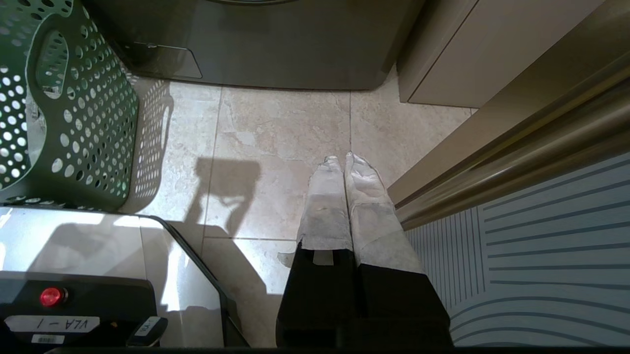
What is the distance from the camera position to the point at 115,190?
65.6 cm

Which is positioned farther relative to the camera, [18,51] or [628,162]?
[18,51]

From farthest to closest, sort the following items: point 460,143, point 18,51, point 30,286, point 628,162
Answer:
point 18,51, point 30,286, point 460,143, point 628,162

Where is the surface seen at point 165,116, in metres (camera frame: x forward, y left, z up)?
(0.790, 0.380, 0.149)

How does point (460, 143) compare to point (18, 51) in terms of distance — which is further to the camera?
point (18, 51)

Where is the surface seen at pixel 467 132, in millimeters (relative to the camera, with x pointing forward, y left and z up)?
(312, -150, 43)

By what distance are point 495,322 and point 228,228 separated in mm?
580

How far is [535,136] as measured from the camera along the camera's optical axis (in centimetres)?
14.8

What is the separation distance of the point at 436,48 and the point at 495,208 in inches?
18.36

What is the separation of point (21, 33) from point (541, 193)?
907mm

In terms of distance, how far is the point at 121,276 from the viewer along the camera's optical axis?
1.482ft

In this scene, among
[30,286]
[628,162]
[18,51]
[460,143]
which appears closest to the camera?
[628,162]

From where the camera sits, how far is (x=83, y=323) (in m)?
0.435

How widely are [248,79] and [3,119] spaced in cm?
51.7

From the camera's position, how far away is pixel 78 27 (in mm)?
521

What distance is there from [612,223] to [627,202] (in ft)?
0.050

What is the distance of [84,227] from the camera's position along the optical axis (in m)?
0.462

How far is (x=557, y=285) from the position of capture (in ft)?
0.715

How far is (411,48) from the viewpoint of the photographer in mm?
756

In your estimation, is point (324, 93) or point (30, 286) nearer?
point (30, 286)

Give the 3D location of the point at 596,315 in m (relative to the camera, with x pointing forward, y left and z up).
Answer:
(0.190, -0.172, -0.086)

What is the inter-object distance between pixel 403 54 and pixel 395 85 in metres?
0.090

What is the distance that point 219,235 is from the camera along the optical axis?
0.724m
